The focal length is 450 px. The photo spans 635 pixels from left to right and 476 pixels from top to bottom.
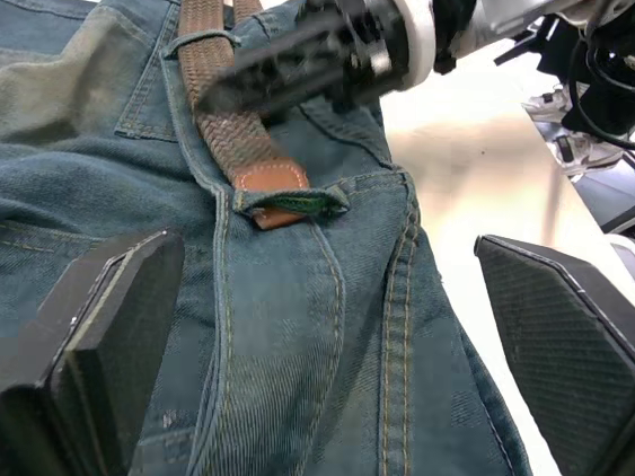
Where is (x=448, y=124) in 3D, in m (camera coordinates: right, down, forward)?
(0.089, -0.077, 0.304)

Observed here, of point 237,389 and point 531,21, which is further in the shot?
point 531,21

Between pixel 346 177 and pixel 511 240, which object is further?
pixel 346 177

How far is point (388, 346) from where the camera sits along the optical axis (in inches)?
6.28

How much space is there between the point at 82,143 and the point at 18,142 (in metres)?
0.022

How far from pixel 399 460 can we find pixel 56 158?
5.86 inches

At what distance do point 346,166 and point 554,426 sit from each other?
15.2 cm

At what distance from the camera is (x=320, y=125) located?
0.221 m

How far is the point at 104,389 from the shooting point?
0.061m

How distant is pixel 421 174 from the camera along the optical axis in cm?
26.9

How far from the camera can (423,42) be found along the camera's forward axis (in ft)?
0.603

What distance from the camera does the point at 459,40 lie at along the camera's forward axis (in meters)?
0.210

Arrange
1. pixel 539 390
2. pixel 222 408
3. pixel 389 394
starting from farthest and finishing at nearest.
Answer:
1. pixel 389 394
2. pixel 222 408
3. pixel 539 390

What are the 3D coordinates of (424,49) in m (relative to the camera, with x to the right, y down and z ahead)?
(0.045, -0.079, 0.186)

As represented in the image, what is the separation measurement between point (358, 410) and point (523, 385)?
0.070 meters

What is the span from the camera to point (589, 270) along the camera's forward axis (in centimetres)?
7.5

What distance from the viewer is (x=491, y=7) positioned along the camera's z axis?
0.666 ft

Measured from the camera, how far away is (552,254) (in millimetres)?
81

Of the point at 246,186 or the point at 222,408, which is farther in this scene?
the point at 246,186

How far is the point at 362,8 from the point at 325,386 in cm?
14.5

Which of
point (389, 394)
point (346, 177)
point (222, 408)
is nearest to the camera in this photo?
point (222, 408)

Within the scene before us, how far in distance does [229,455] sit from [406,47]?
16.5 centimetres

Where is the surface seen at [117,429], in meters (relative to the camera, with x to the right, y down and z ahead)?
(-0.030, 0.029, 0.066)
